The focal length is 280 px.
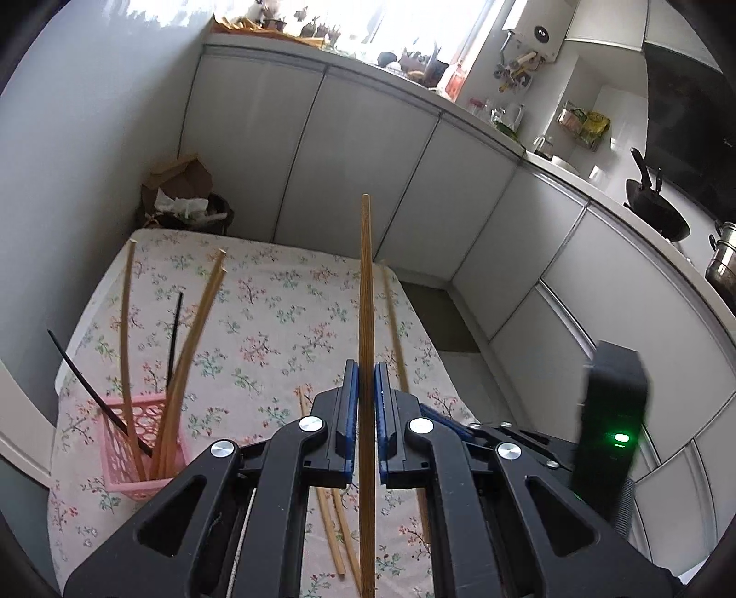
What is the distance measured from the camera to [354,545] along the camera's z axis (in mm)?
214

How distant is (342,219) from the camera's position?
38.35 inches

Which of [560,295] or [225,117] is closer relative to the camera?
[225,117]

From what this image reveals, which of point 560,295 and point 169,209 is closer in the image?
point 169,209

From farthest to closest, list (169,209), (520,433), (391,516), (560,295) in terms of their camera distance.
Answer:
1. (560,295)
2. (169,209)
3. (391,516)
4. (520,433)

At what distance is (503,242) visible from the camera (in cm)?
100.3

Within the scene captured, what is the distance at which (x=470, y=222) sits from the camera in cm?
108.8

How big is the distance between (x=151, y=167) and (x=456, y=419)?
0.902 m

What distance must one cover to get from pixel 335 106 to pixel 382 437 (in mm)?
896

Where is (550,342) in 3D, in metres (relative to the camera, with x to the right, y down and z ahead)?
(0.574, 0.125, 0.758)

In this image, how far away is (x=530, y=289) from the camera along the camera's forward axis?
0.863 metres

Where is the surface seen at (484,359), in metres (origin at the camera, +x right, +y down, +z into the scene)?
(0.470, 0.230, 1.073)

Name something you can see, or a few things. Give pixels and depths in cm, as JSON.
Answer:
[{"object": "floral tablecloth", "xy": [285, 313], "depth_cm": 43.6}, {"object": "pink perforated basket", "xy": [147, 449], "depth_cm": 16.0}, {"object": "dark wooden chopstick", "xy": [366, 285], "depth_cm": 16.0}]

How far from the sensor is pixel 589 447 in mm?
70

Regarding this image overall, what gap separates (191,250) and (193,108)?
0.554 m

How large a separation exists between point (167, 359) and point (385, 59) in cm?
147.3

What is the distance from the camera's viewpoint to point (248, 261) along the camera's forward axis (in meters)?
0.485

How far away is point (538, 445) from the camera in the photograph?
144 mm
